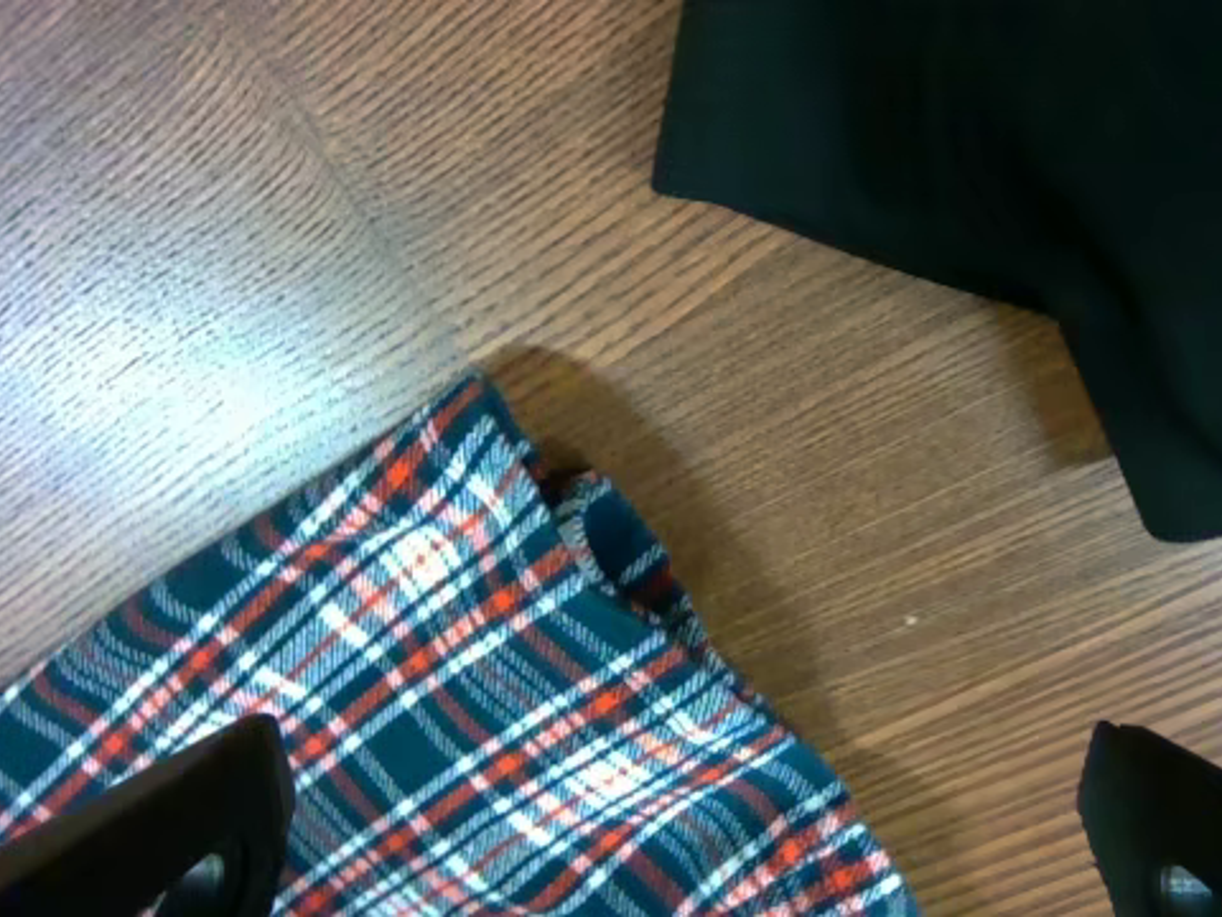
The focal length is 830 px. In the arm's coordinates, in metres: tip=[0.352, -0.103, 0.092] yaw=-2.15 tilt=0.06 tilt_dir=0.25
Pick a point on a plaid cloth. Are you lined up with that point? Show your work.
Plaid cloth: at (551, 767)
Where the gripper would land: (728, 439)
Error right in the picture ≈ -0.043 m
Error up in the picture ≈ -0.083 m
Picture right, in the arm's axes = (cos(yaw), sin(yaw)) = (cos(-2.15), sin(-2.15)) = (-0.547, -0.837)
Picture up, in the arm's axes = (-sin(yaw), cos(yaw)) = (0.837, -0.547)
Move = error right × picture right + error up × picture up = -0.043 × (-0.547, -0.837) + (-0.083) × (0.837, -0.547) = (-0.046, 0.081) m
Target = tip + move = (0.352, -0.103) + (-0.046, 0.081) = (0.306, -0.022) m
Length of the move = √((-0.046)² + 0.081²) = 0.093 m
Lined up (within 0.02 m)? 0.093 ≥ 0.02, so no
